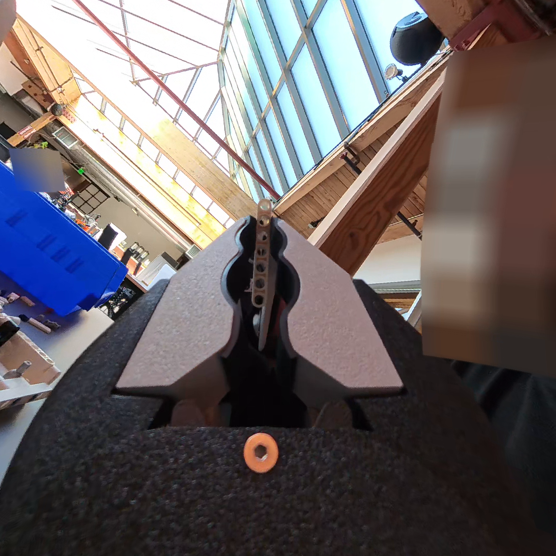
Prompt: From the thin grey holed beam at column 262, row 267, how far is the blue bin at column 16, row 226, in centimeters?
Response: 41.0

Prompt: The thin grey holed beam at column 262, row 267 is how far from the camera, in centimeters?
Response: 13.9

Prompt: Quick one: the blue bin at column 16, row 226 or the surface at column 130, row 340, which is farther out from the camera?
Response: blue bin at column 16, row 226

Prompt: Give the depth of the surface at column 443, row 10 relative to the camera. [centimeters]
Response: 146.9

Prompt: what is distance between the surface at column 332, row 58 and the surface at column 443, row 10
[centimeters]
Response: 302.0

Prompt: I'm wondering how far the surface at column 480, row 431 is from the surface at column 37, row 475. [centimeters]
Response: 8.3

